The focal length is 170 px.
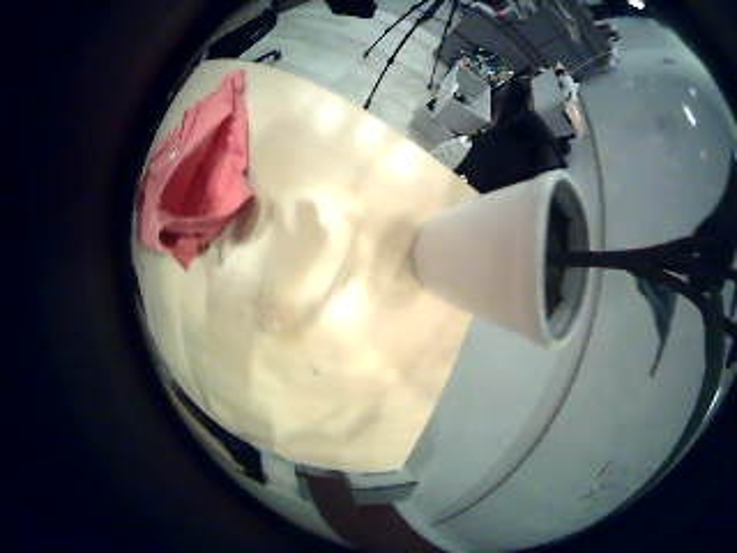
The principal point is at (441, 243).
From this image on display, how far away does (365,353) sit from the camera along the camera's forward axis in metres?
0.230

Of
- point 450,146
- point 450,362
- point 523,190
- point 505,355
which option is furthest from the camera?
point 450,146

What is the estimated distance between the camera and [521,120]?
690mm

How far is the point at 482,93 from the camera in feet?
3.179

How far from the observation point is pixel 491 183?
1.203 metres

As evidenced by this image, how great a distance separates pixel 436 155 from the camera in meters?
0.893

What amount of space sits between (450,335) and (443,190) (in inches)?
11.05

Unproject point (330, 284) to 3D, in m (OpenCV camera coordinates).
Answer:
(-0.156, 0.057, 0.211)

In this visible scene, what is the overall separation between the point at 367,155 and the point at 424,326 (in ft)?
0.987

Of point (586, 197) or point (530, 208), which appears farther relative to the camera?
point (586, 197)

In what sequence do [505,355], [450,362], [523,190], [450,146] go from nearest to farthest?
1. [523,190]
2. [450,362]
3. [505,355]
4. [450,146]

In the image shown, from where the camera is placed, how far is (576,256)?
136 mm

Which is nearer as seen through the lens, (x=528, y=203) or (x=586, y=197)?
(x=528, y=203)

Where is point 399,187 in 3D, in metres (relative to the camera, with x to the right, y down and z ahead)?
(-0.070, -0.091, 0.269)

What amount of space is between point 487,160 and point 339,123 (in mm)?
997

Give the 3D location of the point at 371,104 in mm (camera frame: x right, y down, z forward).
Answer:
(-477, -939, 916)

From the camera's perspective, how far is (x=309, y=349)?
0.186 m

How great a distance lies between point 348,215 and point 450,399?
1.012 metres

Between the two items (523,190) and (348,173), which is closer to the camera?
(523,190)

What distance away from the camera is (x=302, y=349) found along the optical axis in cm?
18.1

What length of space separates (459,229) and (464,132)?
107.3cm

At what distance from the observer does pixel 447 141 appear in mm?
832

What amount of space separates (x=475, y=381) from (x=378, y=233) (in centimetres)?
83.3
